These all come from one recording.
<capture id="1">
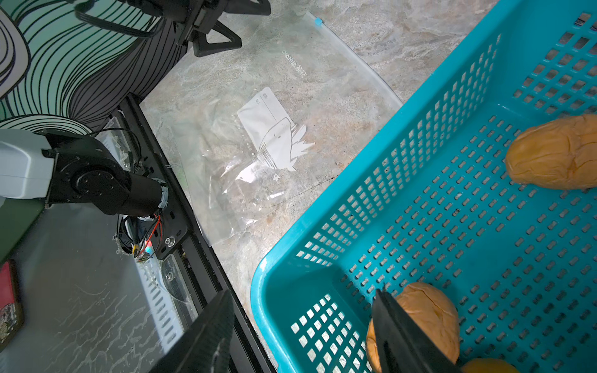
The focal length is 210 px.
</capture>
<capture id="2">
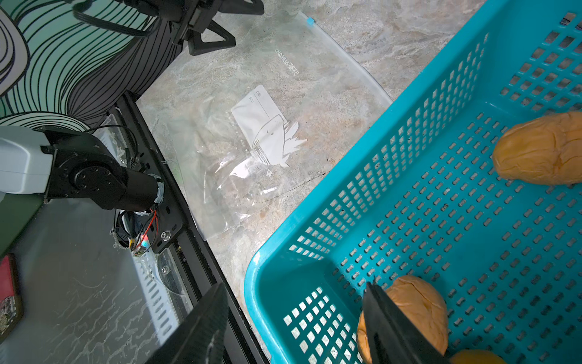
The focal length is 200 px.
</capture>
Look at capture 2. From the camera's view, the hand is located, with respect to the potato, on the left.
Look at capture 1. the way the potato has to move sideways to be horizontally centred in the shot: left.
